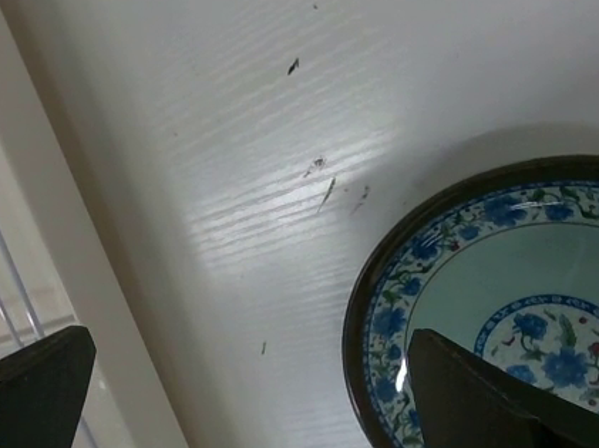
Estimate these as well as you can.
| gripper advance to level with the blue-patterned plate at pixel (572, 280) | 3.9 cm |
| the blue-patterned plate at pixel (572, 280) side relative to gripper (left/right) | Right |
